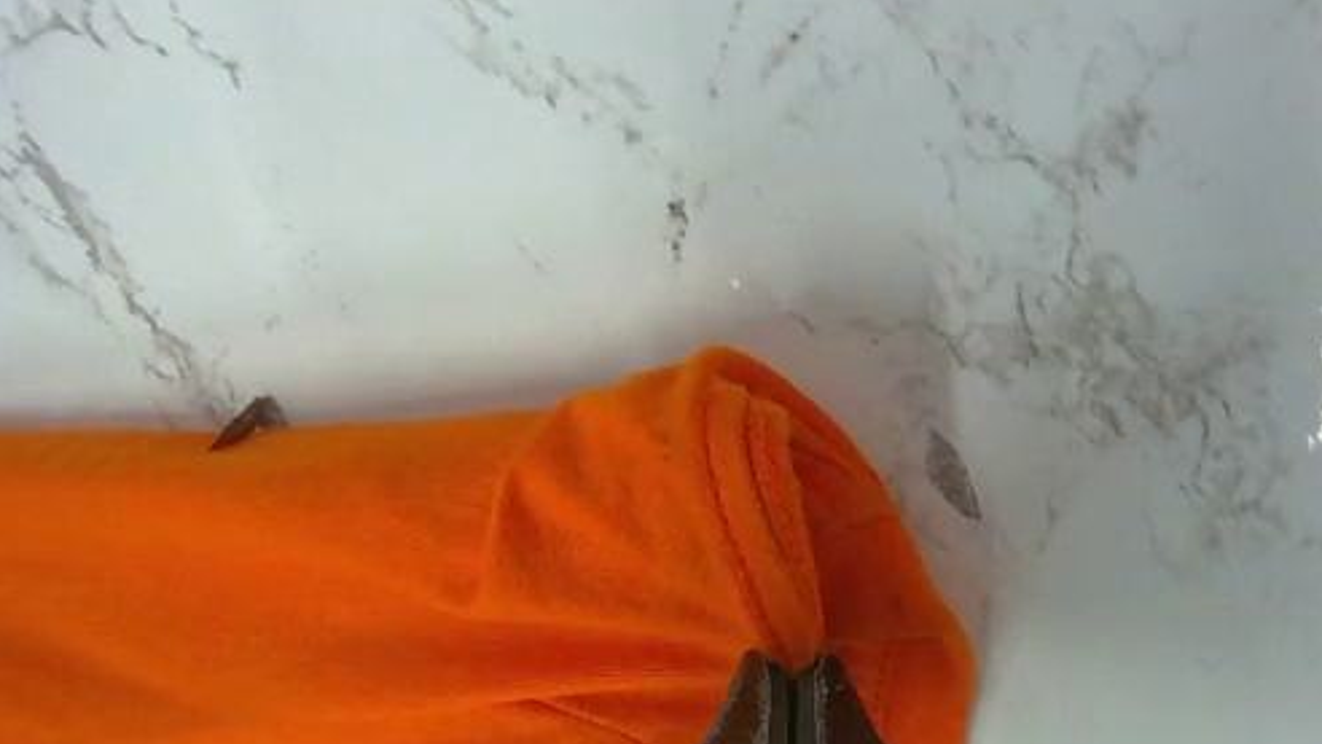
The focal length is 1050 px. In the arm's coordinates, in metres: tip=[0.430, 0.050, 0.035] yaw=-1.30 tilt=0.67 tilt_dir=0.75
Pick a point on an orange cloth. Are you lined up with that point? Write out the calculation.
Orange cloth: at (412, 643)
Where the gripper would land if lowered straight down: (820, 650)
Offset right in the picture ≈ -0.077 m
Offset up in the picture ≈ -0.010 m
Picture right, in the arm's axes = (cos(yaw), sin(yaw)) = (cos(-1.30), sin(-1.30)) = (0.267, -0.964)
Picture up, in the arm's axes = (-sin(yaw), cos(yaw)) = (0.964, 0.267)
Move = offset right × picture right + offset up × picture up = -0.077 × (0.267, -0.964) + (-0.010) × (0.964, 0.267) = (-0.030, 0.072) m
Target = tip + move = (0.430, 0.050) + (-0.030, 0.072) = (0.400, 0.122) m
Length of the move = √((-0.030)² + 0.072²) = 0.078 m
Lined up (within 0.02 m)? 0.078 ≥ 0.02, so no
